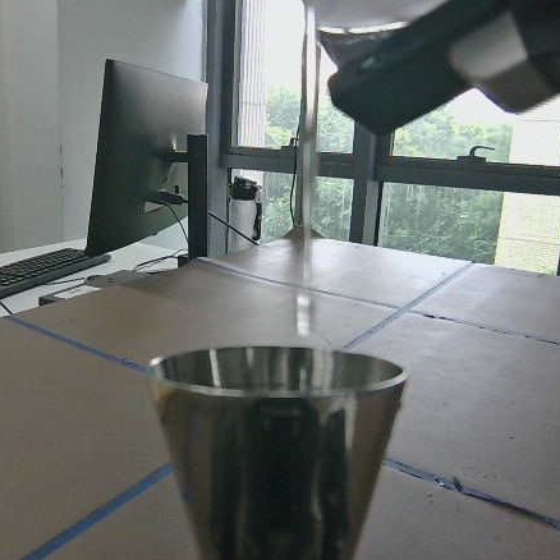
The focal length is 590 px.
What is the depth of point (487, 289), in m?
1.008
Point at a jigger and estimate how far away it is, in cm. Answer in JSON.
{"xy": [276, 430], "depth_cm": 22.5}
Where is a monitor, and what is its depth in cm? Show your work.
Location: (151, 110)
Edge pixels: (140, 239), (157, 71)
Apparent size = √((157 - 140)² + (239 - 71)²) = 169 px
Actual size ≈ 31.3 cm
Depth = focal length · actual size / apparent size = 590 · 31.3 / 169 = 109.3 cm
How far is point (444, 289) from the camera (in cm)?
99.8
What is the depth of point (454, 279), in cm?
106.5
